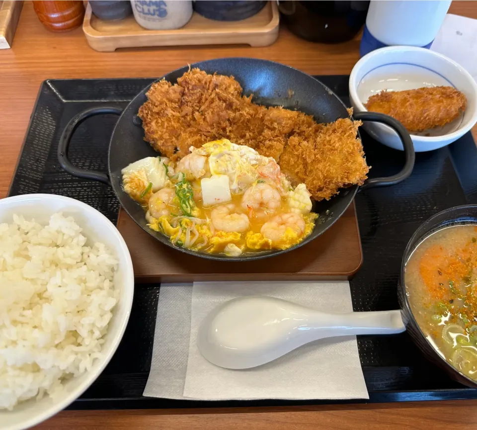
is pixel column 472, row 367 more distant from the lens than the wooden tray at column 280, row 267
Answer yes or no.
no
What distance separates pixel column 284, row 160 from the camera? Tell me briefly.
Looks like 0.373 m.
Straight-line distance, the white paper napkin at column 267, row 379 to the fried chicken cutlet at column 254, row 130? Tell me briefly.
It comes to 0.191 m.
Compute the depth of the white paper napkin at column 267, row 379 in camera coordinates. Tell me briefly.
0.301 m from the camera.
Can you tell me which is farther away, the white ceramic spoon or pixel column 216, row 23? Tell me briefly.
My answer is pixel column 216, row 23.
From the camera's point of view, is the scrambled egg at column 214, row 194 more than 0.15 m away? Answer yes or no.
yes
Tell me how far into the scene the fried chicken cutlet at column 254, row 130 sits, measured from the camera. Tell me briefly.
The camera is 0.387 m from the fried chicken cutlet at column 254, row 130.
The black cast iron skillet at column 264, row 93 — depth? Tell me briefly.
I'd estimate 0.401 m.
